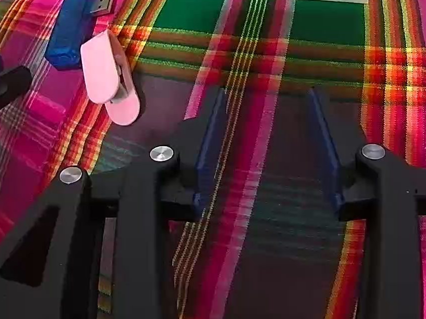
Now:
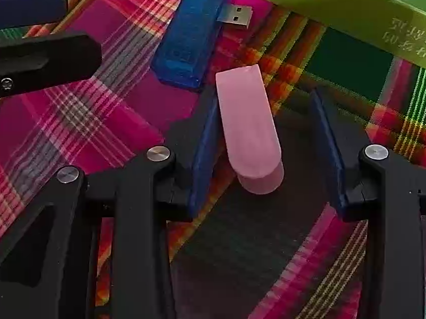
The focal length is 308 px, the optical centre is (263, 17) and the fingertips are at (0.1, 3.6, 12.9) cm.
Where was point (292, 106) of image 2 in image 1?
[147, 56]
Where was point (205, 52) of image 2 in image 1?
[78, 36]
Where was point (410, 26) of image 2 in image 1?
out of view
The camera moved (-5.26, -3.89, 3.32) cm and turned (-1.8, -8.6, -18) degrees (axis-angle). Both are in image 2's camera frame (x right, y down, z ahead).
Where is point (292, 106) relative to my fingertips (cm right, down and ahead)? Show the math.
Match in image 1: (147, 56)
Lens distortion: too large to triangulate
Estimated depth: about 12.6 cm
Right of the camera: about 1.2 cm
Down from the camera: about 3.8 cm
From the fingertips = (right, down, depth) - fingertips = (1.2, 3.8, 12.6) - (0.1, 3.6, 12.9) = (1.1, 0.2, -0.3) cm
Between the fingers? yes
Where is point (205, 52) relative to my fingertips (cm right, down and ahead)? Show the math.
Match in image 1: (78, 36)
Lens distortion: too large to triangulate
Estimated depth: about 13.0 cm
Right of the camera = (x - centre x) * depth / focal length = (205 - 263) * 13.0 / 308 = -2.4 cm
Down from the camera = (y - centre y) * depth / focal length = (52 - 17) * 13.0 / 308 = 1.5 cm
From the fingertips = (right, down, depth) - fingertips = (-2.4, 1.5, 13.0) - (0.1, 3.6, 12.9) = (-2.5, -2.1, 0.1) cm
Between the fingers? no
